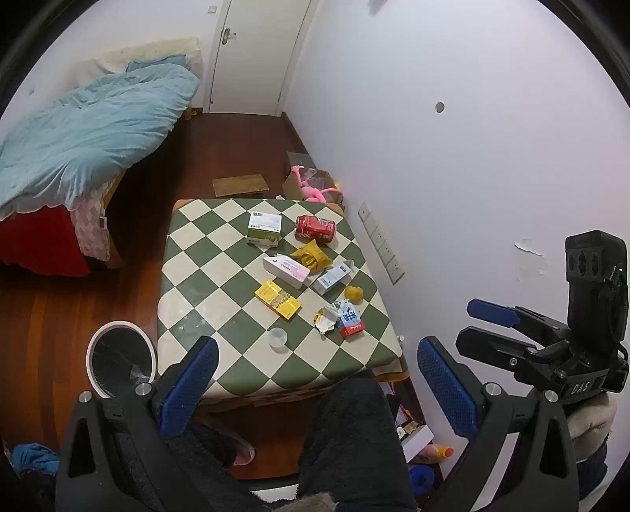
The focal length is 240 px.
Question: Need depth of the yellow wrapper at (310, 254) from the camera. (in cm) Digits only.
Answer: 61.7

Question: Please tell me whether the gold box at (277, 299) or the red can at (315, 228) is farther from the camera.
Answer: red can

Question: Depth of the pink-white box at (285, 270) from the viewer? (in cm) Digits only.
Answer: 57.6

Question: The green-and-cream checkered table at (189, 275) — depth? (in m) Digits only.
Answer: 0.521

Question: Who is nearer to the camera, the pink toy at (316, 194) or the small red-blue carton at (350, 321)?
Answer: small red-blue carton

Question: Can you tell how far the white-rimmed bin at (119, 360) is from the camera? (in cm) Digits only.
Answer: 57.1

